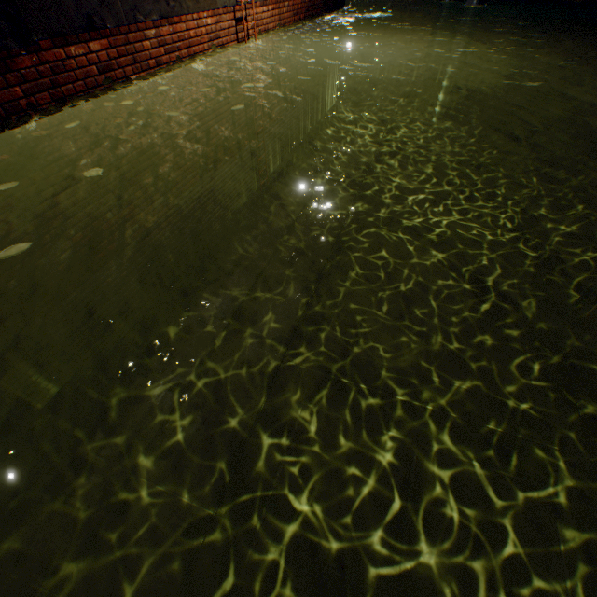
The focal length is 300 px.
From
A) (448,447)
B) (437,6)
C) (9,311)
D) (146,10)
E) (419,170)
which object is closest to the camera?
(9,311)

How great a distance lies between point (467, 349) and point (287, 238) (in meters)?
4.79

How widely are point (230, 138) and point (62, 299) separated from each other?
4.57m

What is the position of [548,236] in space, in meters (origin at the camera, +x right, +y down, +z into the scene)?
(6.68, -1.66, 8.00)

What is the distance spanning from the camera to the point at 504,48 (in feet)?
45.3

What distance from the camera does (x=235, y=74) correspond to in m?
5.96

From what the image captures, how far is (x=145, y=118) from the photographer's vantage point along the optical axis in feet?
13.9

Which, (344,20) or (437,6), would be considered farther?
(344,20)

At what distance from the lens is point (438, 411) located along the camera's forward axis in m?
4.97

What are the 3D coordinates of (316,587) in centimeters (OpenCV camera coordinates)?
(23, 358, 370)

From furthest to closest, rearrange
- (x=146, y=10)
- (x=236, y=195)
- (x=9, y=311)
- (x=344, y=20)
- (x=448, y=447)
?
(x=344, y=20)
(x=236, y=195)
(x=448, y=447)
(x=146, y=10)
(x=9, y=311)

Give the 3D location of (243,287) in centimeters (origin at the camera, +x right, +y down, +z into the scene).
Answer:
(-116, -23, 636)

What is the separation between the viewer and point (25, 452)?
12.1 feet

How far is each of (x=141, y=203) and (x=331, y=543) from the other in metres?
5.53

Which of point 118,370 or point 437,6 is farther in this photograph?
point 437,6

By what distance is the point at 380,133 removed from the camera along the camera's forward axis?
13.0 meters

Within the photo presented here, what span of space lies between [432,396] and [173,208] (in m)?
5.57

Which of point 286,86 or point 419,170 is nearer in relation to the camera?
point 286,86

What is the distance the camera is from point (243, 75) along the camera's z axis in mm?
6230

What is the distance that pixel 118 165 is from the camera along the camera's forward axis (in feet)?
13.2

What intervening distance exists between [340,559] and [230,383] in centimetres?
287

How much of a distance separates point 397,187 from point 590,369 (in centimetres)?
737

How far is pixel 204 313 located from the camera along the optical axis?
577 cm
